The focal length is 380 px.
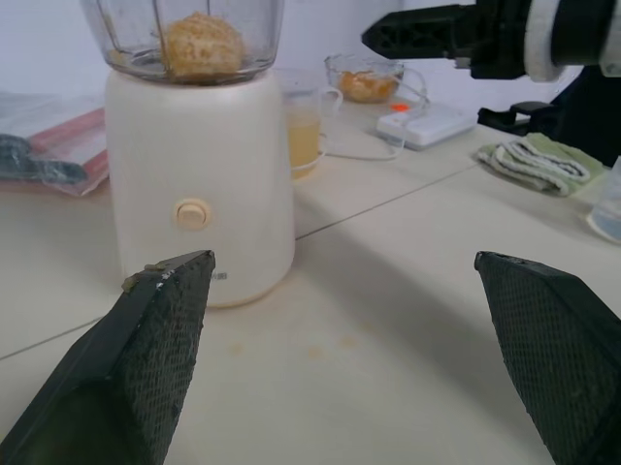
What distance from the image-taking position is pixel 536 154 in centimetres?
53.2

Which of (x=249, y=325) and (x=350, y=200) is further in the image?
(x=350, y=200)

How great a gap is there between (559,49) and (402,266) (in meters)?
0.19

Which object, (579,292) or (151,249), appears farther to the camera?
(151,249)

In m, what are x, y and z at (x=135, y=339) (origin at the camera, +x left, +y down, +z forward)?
(0.028, 0.017, 0.060)

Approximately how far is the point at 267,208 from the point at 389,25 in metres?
0.14

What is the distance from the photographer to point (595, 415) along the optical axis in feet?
0.20

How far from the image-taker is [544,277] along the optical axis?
0.247 feet

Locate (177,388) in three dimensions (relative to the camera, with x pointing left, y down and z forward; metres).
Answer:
(0.027, 0.031, 0.074)

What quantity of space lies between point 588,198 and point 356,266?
0.35m

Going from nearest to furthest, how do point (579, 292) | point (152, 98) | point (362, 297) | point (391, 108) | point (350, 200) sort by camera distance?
point (579, 292)
point (152, 98)
point (362, 297)
point (350, 200)
point (391, 108)

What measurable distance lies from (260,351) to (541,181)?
1.373ft

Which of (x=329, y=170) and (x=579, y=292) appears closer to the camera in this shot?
(x=579, y=292)

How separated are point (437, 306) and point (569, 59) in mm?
178

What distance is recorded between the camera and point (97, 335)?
0.200ft

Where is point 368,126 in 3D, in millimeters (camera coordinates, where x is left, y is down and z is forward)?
(-90, -175, 631)

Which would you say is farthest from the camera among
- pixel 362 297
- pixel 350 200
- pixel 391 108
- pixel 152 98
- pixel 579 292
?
pixel 391 108

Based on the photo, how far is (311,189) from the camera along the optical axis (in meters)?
0.44

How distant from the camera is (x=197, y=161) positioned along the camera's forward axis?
220 millimetres

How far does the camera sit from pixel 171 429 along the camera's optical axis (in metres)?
0.07

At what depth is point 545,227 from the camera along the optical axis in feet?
1.34

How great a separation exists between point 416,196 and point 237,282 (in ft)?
0.85

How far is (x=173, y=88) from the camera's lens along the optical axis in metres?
0.21
